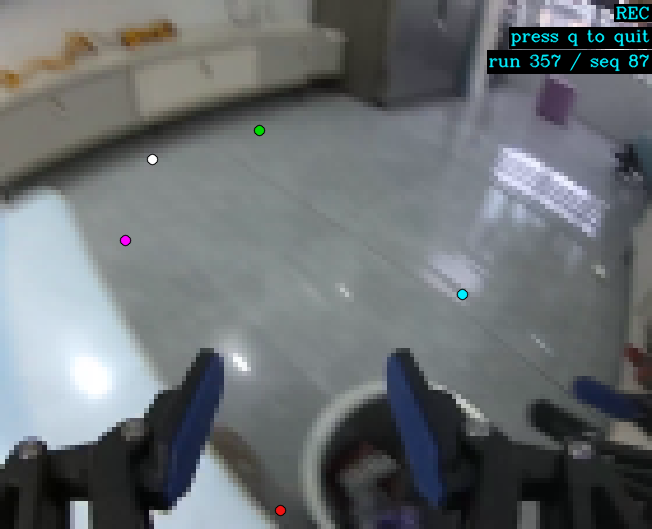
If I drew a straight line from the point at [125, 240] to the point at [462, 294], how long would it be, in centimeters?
Measured point to point, the point at [125, 240] and the point at [462, 294] are 97.0 centimetres apart.
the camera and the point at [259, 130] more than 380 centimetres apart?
no
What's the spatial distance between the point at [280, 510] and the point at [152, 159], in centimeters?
In the real scene, the point at [280, 510] and the point at [152, 159] are separated by 128.6 centimetres, point to point.
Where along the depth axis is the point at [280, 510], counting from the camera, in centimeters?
Looking through the camera, the point at [280, 510] is about 53.8 centimetres away.
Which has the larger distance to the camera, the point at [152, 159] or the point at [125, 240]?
Between the point at [152, 159] and the point at [125, 240], the object deeper in the scene is the point at [152, 159].
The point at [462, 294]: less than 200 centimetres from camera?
yes
